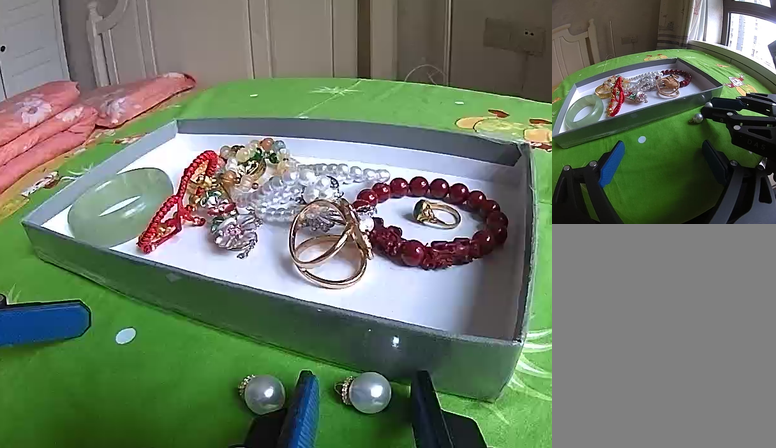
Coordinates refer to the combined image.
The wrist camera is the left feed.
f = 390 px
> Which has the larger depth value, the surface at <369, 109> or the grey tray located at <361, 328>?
the surface at <369, 109>
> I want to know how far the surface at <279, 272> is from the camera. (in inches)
7.1in
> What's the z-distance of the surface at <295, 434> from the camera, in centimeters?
8.3cm
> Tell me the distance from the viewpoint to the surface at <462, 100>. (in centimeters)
41.4cm
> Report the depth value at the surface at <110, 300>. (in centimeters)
18.9cm
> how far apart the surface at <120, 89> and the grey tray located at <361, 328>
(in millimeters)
1693mm
